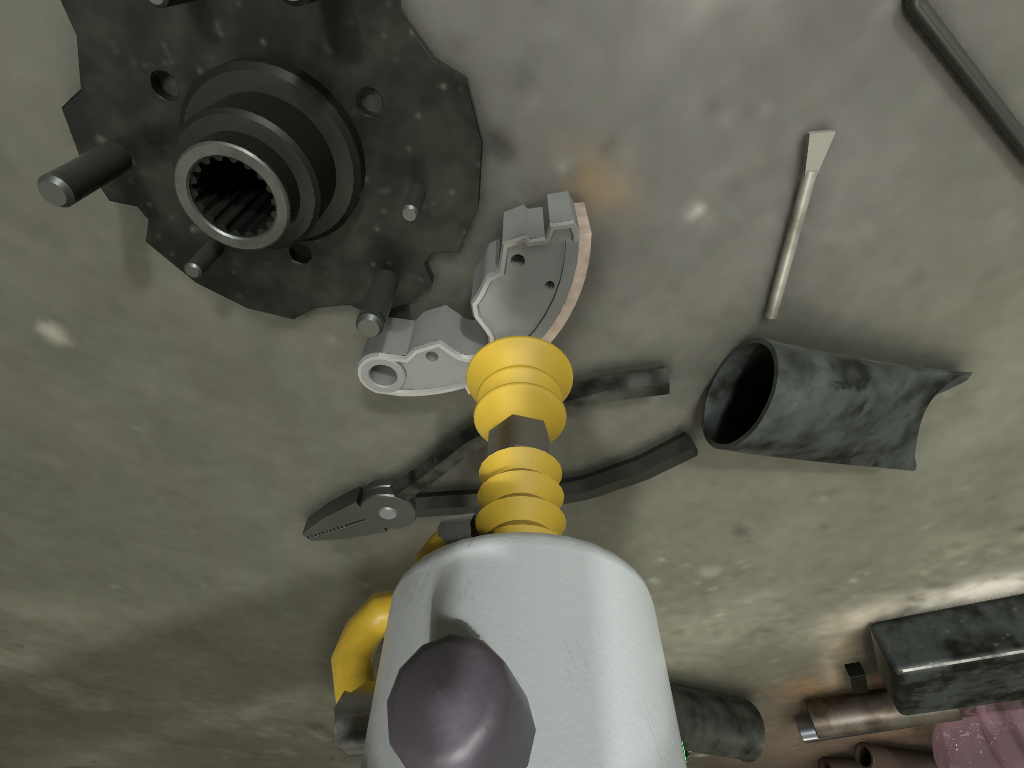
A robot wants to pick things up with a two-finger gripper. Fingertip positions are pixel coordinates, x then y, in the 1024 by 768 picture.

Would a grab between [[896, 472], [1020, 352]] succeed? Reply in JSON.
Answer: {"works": false, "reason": "slips"}

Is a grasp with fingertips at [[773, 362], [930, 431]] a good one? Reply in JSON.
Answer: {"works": false, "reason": "finger_hits_object"}

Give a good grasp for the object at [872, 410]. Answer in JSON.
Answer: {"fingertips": [[787, 465], [945, 313]]}

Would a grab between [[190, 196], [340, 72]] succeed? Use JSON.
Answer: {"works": true}

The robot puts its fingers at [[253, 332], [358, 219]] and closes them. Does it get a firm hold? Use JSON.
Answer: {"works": false, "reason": "slips"}

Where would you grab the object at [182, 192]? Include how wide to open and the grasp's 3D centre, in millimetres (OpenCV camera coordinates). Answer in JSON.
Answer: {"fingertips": [[220, 246], [334, 31]], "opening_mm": 63, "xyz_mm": [-57, -54, 125]}

